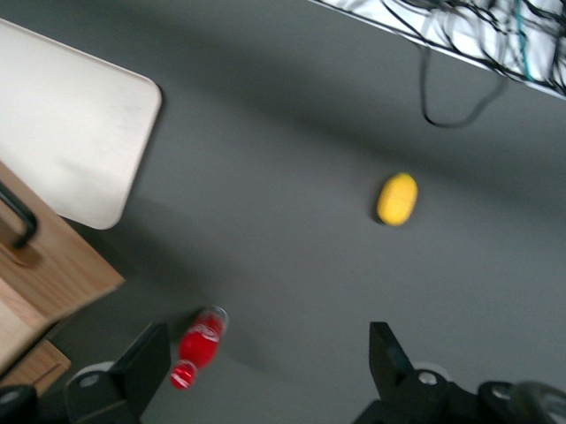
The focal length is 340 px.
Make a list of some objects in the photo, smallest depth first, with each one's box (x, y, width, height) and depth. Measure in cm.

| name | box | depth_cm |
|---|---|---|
| red soda bottle | [171, 307, 57, 83] | 48.1 |
| yellow oval object | [377, 173, 41, 53] | 55.1 |
| white rectangular tray | [0, 19, 161, 210] | 57.1 |

